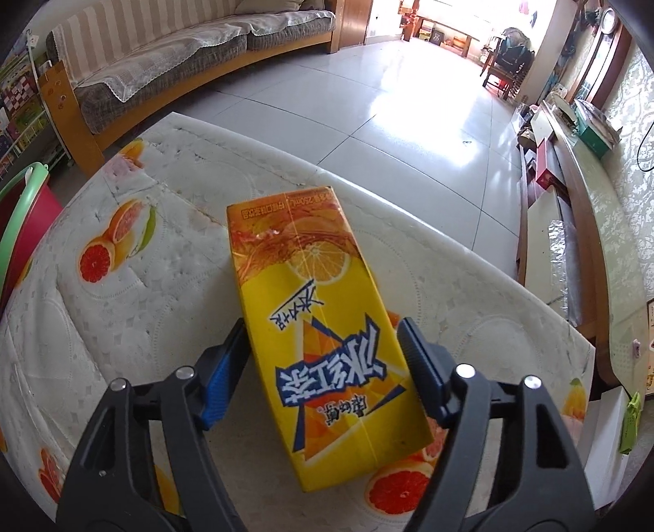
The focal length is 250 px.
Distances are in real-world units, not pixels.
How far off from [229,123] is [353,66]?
43.19 inches

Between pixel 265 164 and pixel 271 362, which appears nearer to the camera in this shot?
pixel 271 362

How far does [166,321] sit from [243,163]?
0.414ft

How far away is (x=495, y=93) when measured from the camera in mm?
1732

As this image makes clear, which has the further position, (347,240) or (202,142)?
(202,142)

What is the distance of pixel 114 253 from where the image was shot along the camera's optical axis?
0.130 m

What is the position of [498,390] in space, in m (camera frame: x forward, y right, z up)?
(0.063, 0.060, -0.047)

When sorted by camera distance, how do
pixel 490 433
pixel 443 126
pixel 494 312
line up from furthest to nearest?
pixel 443 126, pixel 494 312, pixel 490 433

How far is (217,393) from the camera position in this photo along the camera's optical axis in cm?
7.0

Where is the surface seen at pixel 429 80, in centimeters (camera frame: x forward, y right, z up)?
(147.1, 80.4, 136.1)

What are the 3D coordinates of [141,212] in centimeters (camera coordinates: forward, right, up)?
(14.8, -13.6, 3.3)

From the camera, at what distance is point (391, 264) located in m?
0.148

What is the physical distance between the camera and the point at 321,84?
3.788 ft

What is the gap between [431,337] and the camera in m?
0.128

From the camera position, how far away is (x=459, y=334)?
0.130 meters

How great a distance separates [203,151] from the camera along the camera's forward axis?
0.182 meters

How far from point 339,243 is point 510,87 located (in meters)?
2.972

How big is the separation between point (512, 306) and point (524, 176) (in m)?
1.175

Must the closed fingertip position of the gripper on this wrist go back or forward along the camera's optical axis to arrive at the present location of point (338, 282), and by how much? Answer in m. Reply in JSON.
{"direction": "back", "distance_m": 0.030}

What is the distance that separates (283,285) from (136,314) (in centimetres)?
10.0

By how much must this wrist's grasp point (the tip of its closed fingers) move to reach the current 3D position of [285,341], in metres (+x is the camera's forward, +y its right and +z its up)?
(-0.043, -0.016, 0.006)

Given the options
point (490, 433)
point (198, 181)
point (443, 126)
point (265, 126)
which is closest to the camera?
point (490, 433)

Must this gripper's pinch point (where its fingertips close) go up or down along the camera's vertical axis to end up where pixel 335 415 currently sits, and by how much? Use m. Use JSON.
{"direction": "down", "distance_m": 0.018}

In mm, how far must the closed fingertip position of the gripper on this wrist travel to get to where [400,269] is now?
56

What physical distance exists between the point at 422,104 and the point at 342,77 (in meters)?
0.507

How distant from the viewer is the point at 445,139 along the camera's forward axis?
102.4 cm

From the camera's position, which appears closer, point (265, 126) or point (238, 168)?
point (238, 168)
